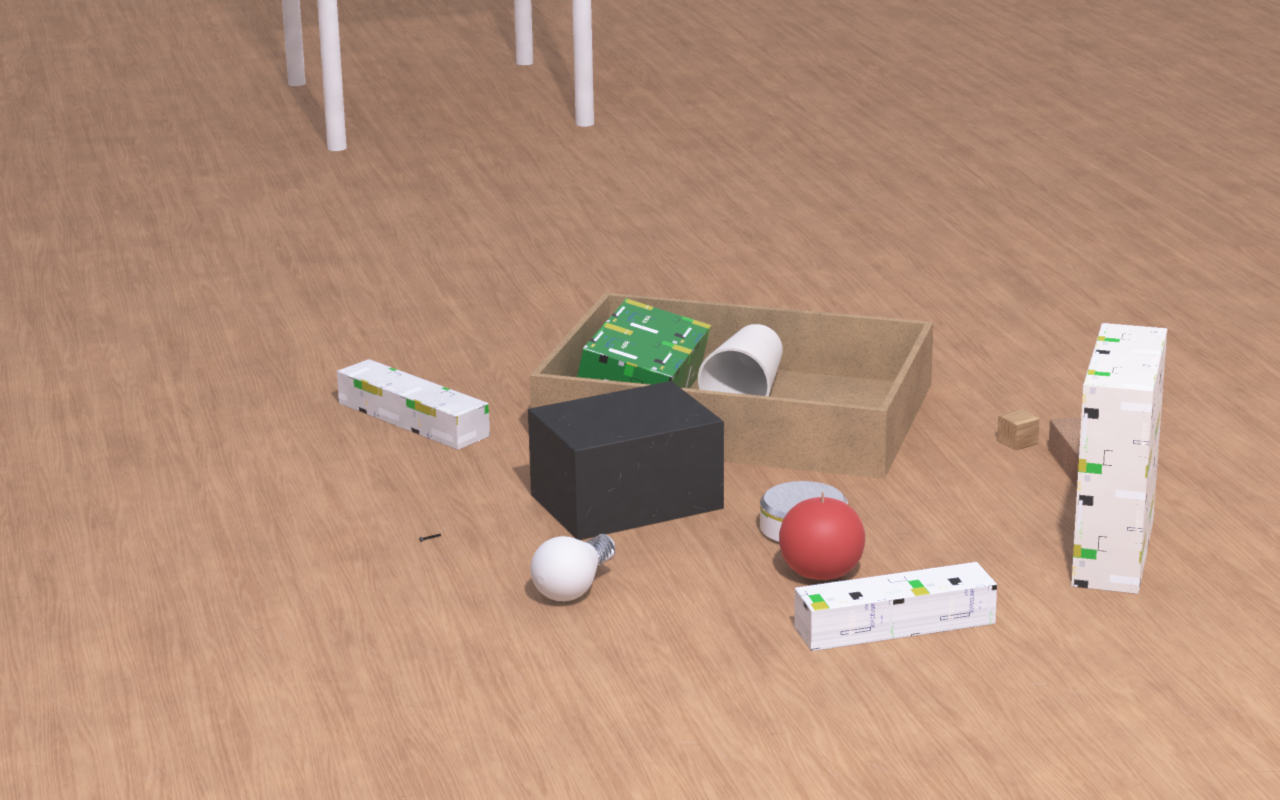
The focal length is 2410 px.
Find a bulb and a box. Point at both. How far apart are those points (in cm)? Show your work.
Bulb: pixel (569, 565), depth ≈ 218.5 cm
Box: pixel (414, 404), depth ≈ 256.7 cm
Offset in the image plane ≈ 22.9 cm
Depth offset = 256.7 − 218.5 = 38.2 cm
Straight-line distance = √(offset in the image plane² + depth offset²) = √(22.9² + 38.2²) = 44.5 cm
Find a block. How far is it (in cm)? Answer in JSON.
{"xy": [1018, 429], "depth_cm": 250.5}
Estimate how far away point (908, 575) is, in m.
2.165
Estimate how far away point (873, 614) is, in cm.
212.5
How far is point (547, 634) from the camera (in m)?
2.159
